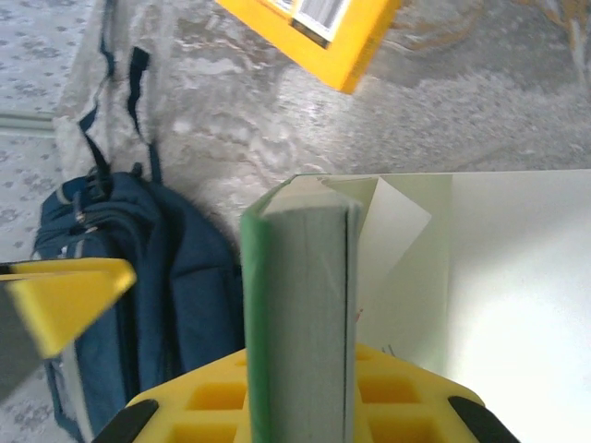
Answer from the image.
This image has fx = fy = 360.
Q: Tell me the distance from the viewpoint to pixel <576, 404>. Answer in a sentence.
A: The camera is 5.3 in from pixel <576, 404>.
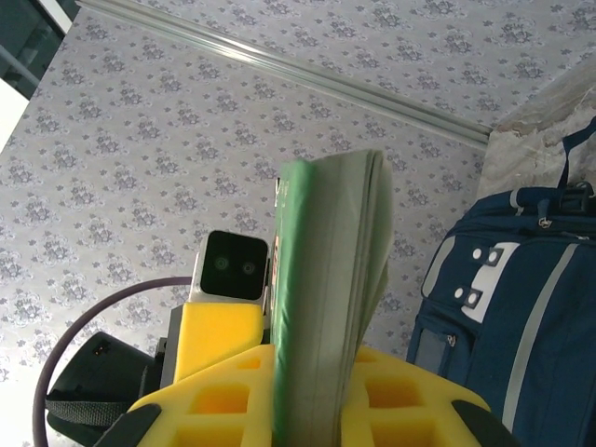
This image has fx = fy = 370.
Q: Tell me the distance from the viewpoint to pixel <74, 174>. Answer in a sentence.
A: The camera is 28.7 in from pixel <74, 174>.
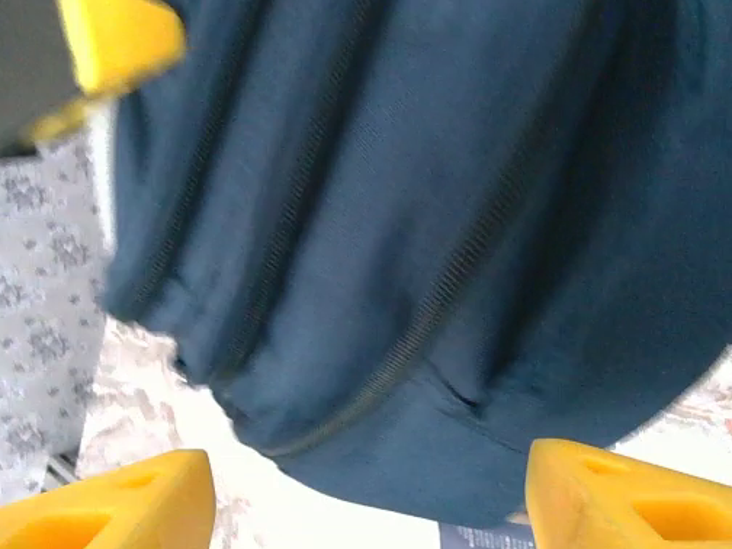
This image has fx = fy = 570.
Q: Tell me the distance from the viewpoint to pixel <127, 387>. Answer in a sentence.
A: The camera is 24.3 in from pixel <127, 387>.
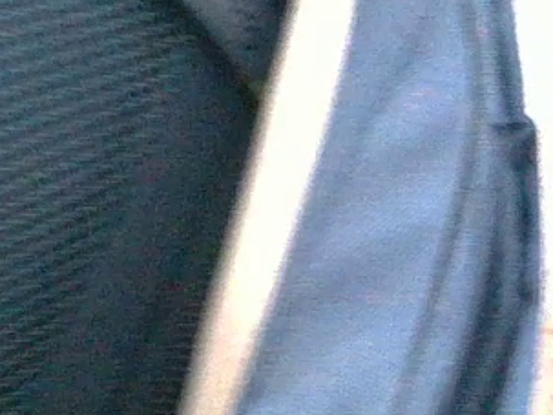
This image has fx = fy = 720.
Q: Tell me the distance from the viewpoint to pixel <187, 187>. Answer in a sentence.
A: The camera is 4.1 in from pixel <187, 187>.
